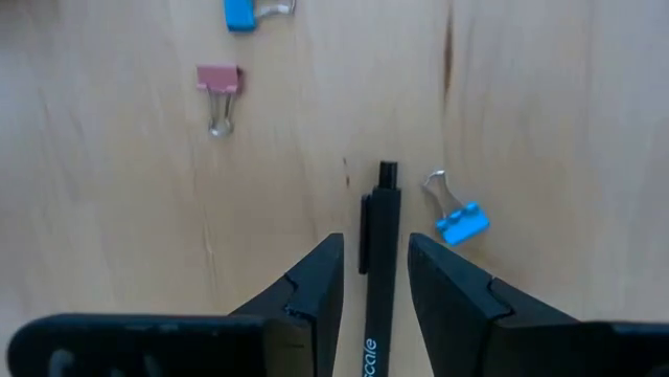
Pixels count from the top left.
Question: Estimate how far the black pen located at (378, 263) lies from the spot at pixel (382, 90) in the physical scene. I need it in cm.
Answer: 6.4

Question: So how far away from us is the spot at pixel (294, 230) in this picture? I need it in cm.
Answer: 13.5

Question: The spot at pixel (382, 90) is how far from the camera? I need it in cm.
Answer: 12.3

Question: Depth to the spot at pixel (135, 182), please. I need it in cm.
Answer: 14.0

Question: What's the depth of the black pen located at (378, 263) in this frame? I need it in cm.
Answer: 12.8

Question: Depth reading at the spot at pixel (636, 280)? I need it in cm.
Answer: 12.3

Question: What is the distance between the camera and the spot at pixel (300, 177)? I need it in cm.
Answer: 13.1

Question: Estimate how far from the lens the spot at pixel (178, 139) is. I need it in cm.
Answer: 13.5

